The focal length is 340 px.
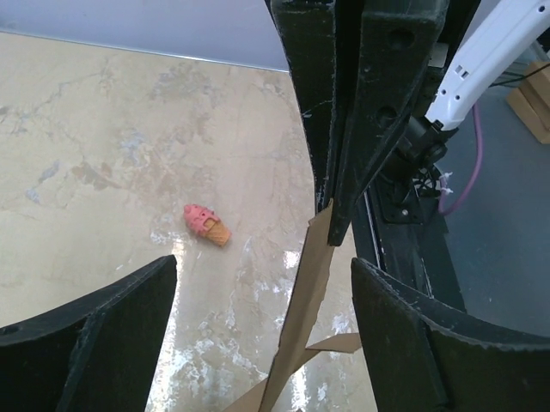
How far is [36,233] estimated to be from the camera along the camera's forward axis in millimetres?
418

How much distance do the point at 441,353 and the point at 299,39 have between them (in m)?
0.102

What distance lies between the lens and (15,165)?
0.458 m

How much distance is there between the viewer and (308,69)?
12.3cm

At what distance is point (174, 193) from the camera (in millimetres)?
487

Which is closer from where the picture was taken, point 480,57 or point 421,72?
point 421,72

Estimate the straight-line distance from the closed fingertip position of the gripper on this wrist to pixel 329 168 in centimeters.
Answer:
5.3

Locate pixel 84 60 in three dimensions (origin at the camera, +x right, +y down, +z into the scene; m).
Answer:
(-0.344, -0.261, 0.582)

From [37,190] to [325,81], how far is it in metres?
0.470

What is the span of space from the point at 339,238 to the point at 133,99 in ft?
1.679

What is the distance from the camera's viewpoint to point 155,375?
1.205 feet

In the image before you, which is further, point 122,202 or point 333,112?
point 122,202

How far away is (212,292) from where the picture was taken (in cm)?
42.6

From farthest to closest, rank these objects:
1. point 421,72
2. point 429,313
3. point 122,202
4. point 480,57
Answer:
point 122,202 → point 480,57 → point 421,72 → point 429,313

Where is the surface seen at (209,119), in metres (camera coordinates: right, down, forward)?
(-0.122, -0.152, 0.571)

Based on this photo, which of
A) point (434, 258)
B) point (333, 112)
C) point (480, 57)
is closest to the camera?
point (333, 112)

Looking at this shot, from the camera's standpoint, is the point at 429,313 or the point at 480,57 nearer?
the point at 429,313

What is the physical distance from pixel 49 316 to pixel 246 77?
626mm

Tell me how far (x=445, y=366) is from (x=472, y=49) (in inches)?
17.01

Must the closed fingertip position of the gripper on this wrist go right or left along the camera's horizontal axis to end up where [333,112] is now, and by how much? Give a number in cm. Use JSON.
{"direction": "right", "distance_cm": 3.0}

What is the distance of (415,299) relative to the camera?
0.095 metres

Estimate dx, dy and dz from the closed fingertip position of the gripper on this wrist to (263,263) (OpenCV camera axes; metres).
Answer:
(-0.015, 0.050, 0.312)

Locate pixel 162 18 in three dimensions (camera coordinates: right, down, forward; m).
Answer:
(-0.220, -0.356, 0.620)

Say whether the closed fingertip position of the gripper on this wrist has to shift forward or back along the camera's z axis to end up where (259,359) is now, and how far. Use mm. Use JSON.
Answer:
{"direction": "forward", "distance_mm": 250}

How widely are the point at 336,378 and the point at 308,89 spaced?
0.377 meters

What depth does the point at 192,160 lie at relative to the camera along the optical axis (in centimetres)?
52.2

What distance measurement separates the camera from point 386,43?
0.104m
